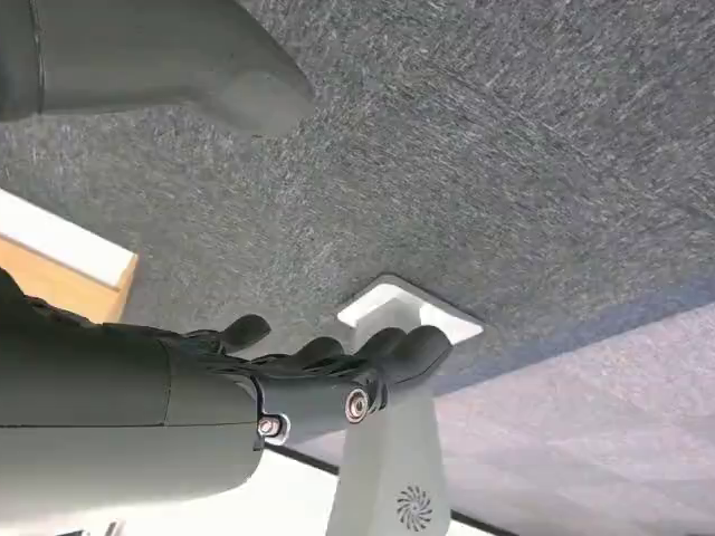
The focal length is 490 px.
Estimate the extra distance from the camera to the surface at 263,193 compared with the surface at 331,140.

0.139 meters.

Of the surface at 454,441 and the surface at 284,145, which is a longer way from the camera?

The surface at 454,441.

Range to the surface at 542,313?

1.073 meters.

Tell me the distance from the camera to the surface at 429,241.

0.969 meters.

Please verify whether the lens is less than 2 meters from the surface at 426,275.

Yes.

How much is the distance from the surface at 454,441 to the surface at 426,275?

0.937 meters.

